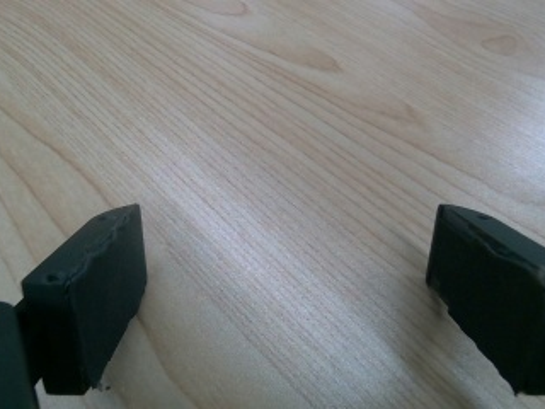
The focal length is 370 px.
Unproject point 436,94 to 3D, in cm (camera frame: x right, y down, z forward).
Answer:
(5.9, -4.0, 13.6)

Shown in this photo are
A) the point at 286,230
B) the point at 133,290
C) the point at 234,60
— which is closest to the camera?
the point at 133,290

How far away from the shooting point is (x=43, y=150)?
0.389 ft

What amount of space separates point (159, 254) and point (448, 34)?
14.2 centimetres

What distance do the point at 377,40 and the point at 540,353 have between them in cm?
12.6

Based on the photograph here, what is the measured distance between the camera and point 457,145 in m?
0.125

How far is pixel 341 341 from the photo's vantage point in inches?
3.76

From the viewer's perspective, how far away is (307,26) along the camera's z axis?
15.4 centimetres

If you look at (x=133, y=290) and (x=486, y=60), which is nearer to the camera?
(x=133, y=290)

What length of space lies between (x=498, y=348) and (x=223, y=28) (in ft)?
0.469

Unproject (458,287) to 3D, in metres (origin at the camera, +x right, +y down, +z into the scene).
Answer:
(0.040, 0.018, 0.081)

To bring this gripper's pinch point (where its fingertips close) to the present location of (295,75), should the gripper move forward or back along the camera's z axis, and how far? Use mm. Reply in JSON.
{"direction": "forward", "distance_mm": 26}

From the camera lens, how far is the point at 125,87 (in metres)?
0.133

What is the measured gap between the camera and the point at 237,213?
4.39 inches

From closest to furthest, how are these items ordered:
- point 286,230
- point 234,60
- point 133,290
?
point 133,290 < point 286,230 < point 234,60

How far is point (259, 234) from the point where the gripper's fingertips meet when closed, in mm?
8

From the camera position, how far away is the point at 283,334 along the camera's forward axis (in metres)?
0.096

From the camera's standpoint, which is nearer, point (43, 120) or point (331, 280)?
point (331, 280)

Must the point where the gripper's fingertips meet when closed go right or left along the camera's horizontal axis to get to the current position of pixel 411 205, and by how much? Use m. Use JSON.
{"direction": "right", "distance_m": 0.039}

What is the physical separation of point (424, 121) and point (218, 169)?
0.073 meters

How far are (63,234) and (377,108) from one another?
11.0 cm

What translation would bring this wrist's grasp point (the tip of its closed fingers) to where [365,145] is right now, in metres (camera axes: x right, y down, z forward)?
(0.027, -0.028, 0.011)

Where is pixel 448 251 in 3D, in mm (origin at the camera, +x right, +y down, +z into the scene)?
(39, 10, 84)

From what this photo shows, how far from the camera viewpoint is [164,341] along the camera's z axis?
3.67 inches

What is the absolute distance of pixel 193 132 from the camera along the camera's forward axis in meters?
0.125

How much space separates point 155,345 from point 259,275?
3.2 centimetres
